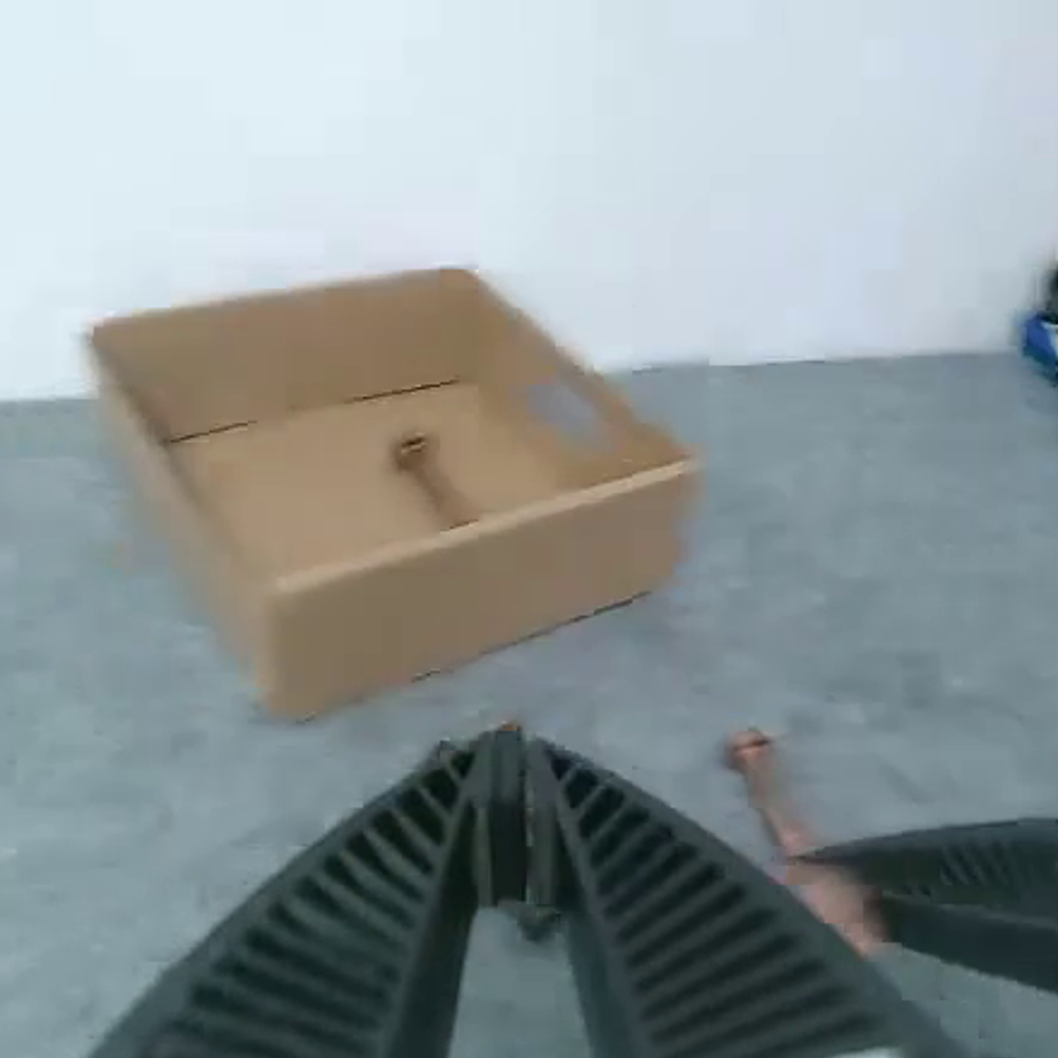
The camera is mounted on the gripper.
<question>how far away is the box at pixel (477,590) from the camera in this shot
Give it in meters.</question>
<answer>Its depth is about 0.400 meters.</answer>
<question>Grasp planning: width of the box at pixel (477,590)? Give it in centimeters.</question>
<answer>I'd put it at 19.9 centimeters.</answer>
